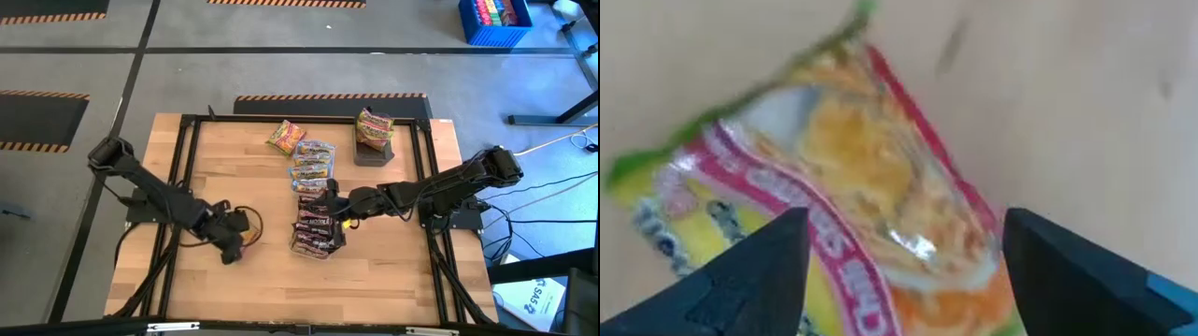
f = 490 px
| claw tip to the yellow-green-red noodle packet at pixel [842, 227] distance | 4.8 cm. |
